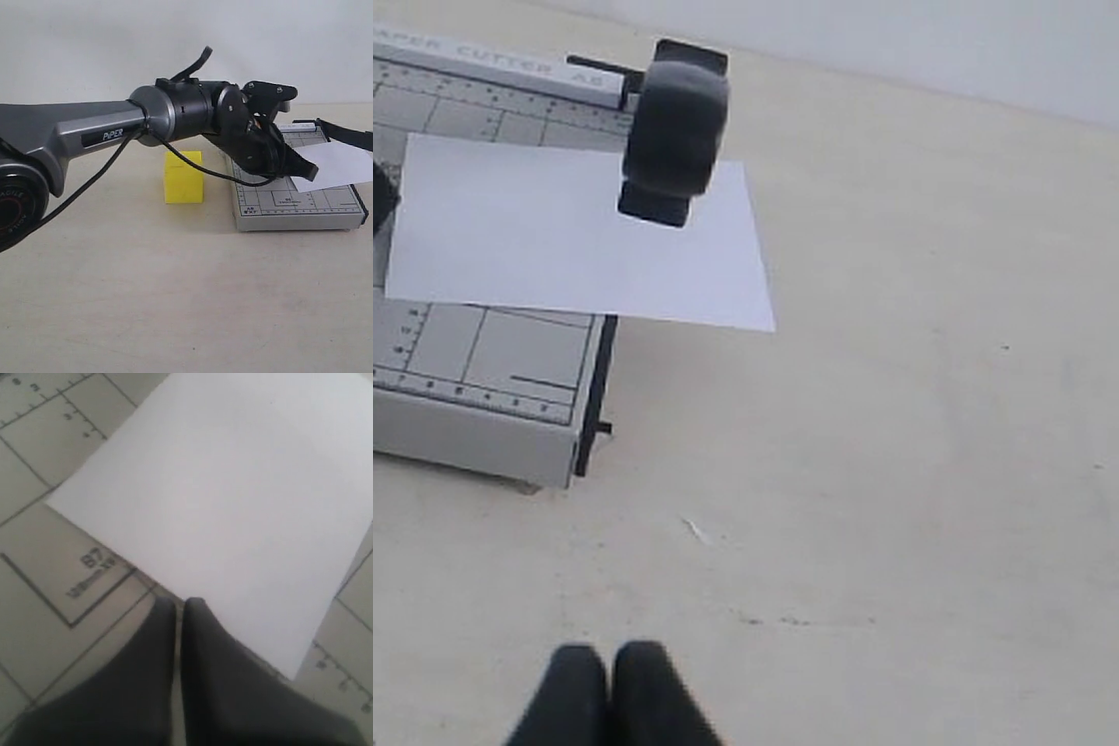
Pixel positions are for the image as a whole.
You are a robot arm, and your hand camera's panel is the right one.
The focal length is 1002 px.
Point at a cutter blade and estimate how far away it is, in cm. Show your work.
Location: (674, 133)
Opposite edges: (632, 124), (717, 145)
Size in pixels = √((717 − 632)² + (145 − 124)²) = 88 px
Physical size ≈ 2.3 cm
Depth = focal length × physical size ÷ size in pixels = 1002 × 2.3 ÷ 88 = 26.2 cm
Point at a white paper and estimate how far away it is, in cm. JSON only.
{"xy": [579, 233], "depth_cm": 41.2}
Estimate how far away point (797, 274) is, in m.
0.479
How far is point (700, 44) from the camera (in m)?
0.617
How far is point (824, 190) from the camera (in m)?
0.529
